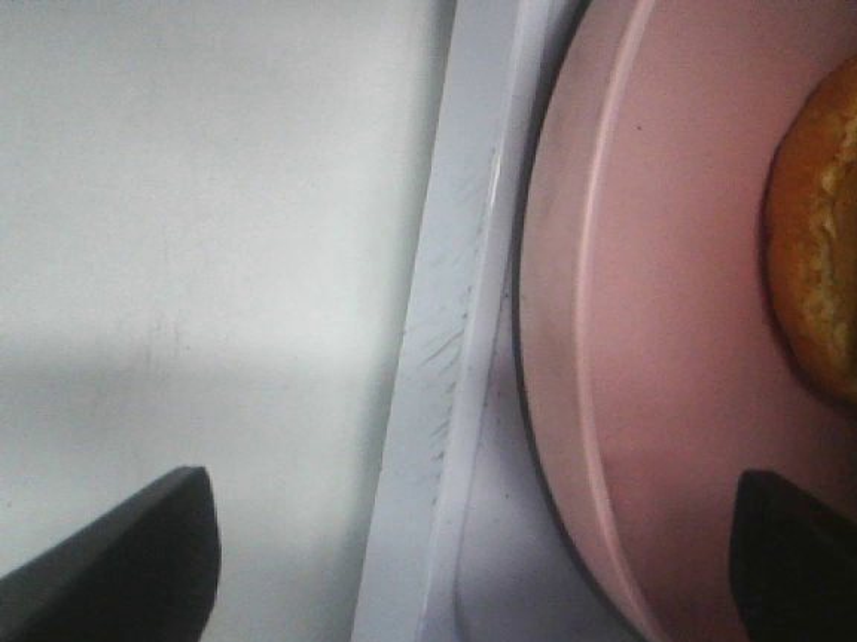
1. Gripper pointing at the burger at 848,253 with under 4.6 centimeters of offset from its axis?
no
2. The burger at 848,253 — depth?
18.2 centimeters
